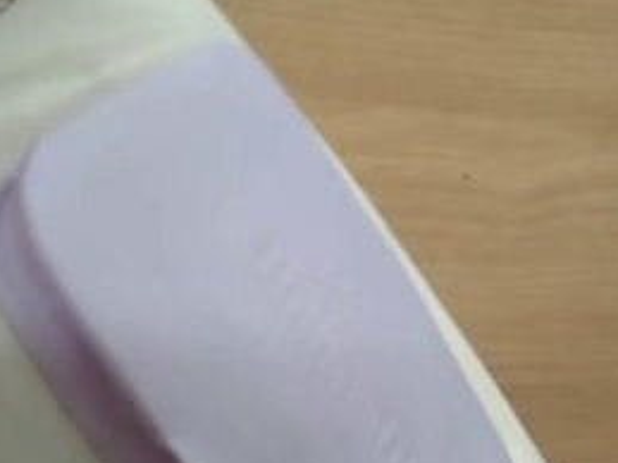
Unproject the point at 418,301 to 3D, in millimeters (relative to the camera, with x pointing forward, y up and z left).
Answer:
(183, -14, -21)

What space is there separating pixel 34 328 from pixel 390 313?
0.070 metres

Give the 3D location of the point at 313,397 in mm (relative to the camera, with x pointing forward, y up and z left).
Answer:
(155, -28, -1)

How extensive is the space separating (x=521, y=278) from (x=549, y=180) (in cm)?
3.7

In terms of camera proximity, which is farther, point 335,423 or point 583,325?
point 583,325

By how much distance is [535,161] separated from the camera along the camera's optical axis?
31.2cm

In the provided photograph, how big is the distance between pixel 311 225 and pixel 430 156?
0.426ft

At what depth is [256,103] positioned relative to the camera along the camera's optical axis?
0.171 metres

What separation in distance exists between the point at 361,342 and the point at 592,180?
0.181 m

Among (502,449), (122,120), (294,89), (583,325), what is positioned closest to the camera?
(122,120)

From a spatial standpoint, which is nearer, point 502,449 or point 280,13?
point 502,449

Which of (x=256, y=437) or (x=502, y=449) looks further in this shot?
(x=502, y=449)

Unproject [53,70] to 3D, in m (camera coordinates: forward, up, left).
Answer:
(0.156, 0.027, 0.043)

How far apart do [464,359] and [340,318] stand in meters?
0.038

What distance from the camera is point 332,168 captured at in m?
0.179

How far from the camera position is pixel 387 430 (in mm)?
164

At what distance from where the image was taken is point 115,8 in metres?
0.171

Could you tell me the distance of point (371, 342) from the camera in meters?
0.168

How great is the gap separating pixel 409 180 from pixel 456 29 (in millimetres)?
58

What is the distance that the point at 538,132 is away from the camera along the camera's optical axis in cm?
31.6

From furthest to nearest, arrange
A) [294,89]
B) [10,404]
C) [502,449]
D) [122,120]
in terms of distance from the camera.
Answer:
[294,89] > [502,449] > [122,120] > [10,404]

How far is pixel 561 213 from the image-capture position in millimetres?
312

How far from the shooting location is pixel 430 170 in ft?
0.950
